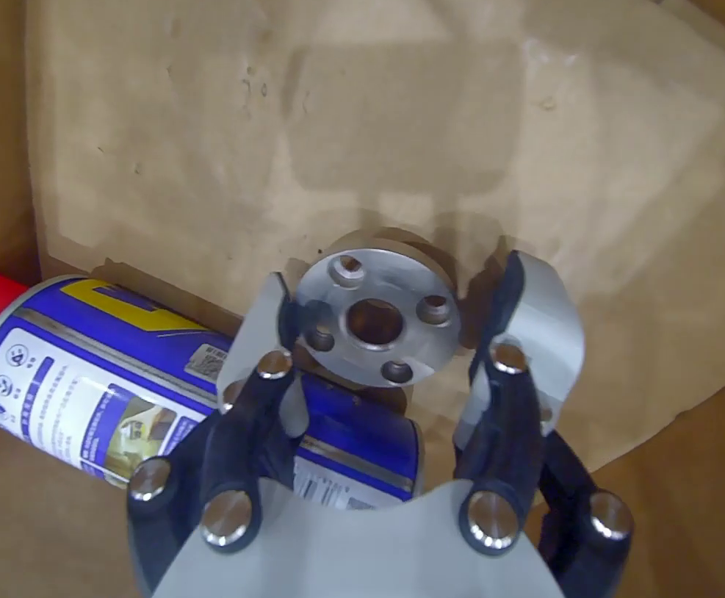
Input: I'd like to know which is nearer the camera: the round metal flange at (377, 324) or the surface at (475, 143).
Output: surface at (475, 143)
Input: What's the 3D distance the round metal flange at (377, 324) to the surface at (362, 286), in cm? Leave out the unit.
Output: 2.0
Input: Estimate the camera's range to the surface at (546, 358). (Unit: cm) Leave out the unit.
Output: 8.3
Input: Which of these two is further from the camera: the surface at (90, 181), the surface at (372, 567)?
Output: surface at (90, 181)
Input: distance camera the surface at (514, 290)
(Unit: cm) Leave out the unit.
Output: 8.9
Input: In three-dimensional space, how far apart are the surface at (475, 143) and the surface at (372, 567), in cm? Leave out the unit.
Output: 10.3
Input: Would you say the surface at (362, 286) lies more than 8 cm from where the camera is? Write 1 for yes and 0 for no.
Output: 1
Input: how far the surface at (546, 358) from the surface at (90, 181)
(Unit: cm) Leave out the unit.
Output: 16.9
